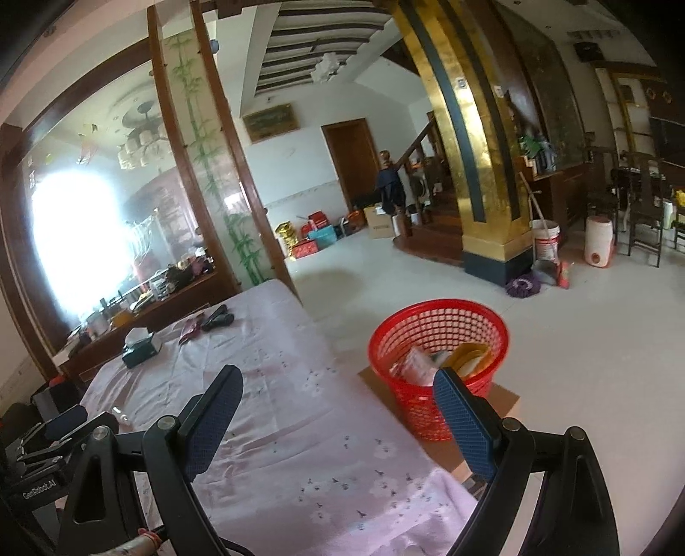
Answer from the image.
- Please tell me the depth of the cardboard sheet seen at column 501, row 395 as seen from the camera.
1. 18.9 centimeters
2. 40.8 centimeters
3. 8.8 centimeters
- 2
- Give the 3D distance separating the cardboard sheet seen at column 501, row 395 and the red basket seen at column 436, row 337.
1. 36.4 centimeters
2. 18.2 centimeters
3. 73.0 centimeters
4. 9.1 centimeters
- 2
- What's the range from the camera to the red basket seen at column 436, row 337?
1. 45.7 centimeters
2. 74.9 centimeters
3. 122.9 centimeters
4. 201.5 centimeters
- 1
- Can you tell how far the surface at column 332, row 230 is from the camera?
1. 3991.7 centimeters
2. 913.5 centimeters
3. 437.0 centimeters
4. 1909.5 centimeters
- 3
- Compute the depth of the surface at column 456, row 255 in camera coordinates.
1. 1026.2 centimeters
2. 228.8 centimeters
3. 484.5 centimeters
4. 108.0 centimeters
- 2
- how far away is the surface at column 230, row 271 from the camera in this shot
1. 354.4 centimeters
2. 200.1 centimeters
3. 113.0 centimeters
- 3
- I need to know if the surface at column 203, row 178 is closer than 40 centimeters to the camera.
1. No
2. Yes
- 1
